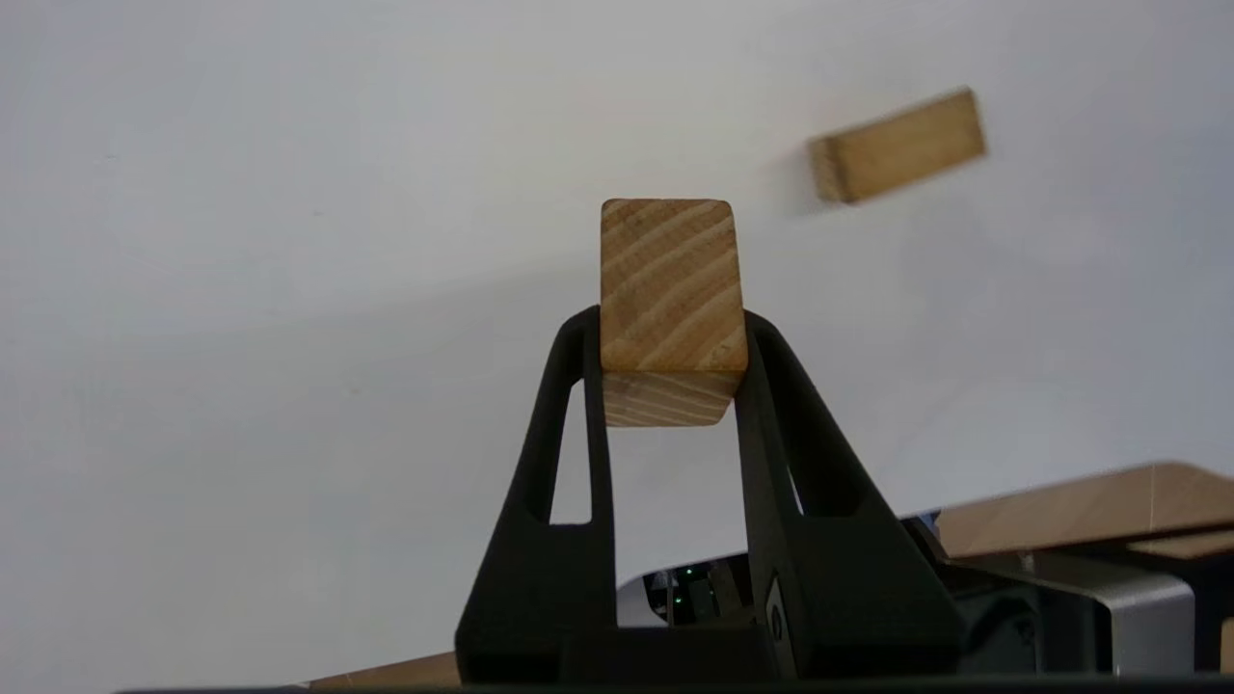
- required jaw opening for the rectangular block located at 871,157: 3 cm
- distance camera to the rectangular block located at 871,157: 26 cm
